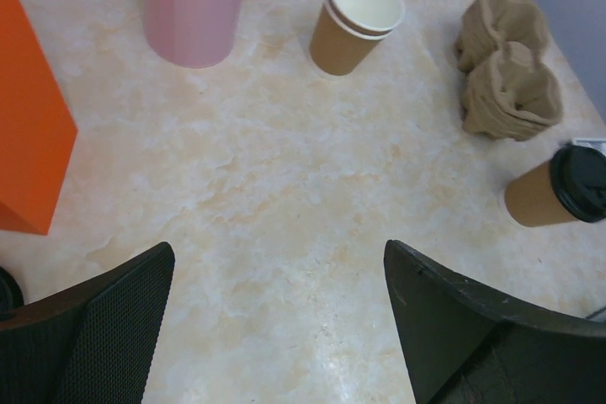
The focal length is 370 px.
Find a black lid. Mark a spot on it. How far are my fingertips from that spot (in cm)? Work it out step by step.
Where the fingertips would meet: pixel (278, 249), depth ~ 14.9 cm
Black lid: pixel (588, 188), depth ~ 38.9 cm
Forward = object depth - fingertip depth = 38.9 - 14.9 = 24.0 cm
Right of the fingertips ~ 33.6 cm
Down from the fingertips ~ -3.4 cm
Total distance = sqrt(forward**2 + right**2 + down**2) = sqrt(24.0**2 + 33.6**2 + (-3.4)**2) = 41.4 cm
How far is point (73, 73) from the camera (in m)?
0.380
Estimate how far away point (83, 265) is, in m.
0.327
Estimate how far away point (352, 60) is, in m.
0.433
